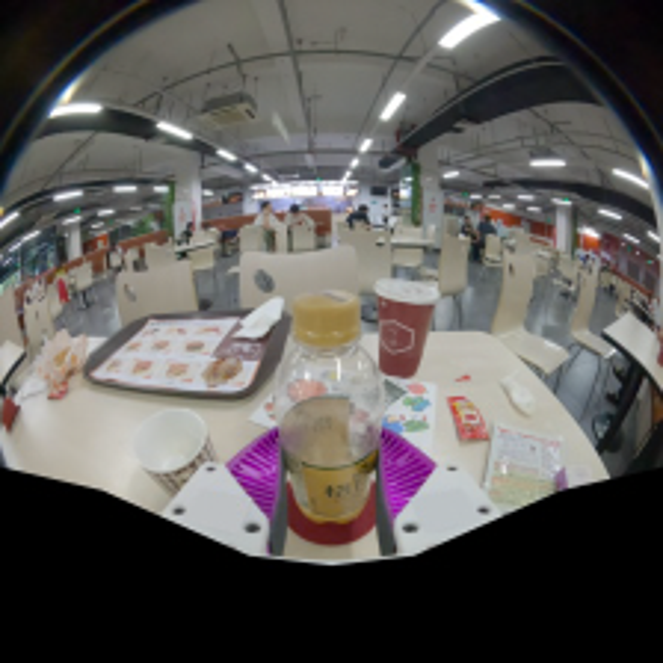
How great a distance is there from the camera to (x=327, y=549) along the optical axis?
0.15 metres

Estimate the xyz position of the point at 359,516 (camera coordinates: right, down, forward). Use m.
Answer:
(0.022, 0.154, 0.172)

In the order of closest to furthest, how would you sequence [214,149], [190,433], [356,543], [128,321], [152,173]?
[356,543]
[190,433]
[128,321]
[214,149]
[152,173]

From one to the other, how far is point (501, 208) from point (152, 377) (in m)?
8.84

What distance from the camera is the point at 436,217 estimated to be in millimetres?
6029

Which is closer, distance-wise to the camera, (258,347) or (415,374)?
(415,374)

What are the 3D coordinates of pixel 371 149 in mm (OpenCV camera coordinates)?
(1149, -5409, 6287)

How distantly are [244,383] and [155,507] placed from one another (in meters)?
0.22

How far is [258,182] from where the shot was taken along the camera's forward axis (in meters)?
6.82

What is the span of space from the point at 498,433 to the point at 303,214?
15.509 ft

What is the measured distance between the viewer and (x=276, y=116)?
263.8 centimetres

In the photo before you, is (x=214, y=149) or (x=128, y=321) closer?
(x=128, y=321)

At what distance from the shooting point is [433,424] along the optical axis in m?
0.28

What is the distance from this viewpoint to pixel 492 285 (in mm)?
3955

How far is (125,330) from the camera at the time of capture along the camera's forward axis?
0.46 m

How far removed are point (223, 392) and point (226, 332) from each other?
20.0 centimetres

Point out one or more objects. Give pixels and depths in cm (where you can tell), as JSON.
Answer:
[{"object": "clear bottle", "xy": [327, 415]}, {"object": "red cup", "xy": [406, 321], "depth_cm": 31.6}, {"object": "table", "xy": [90, 445]}]

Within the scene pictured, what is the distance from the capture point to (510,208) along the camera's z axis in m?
5.86
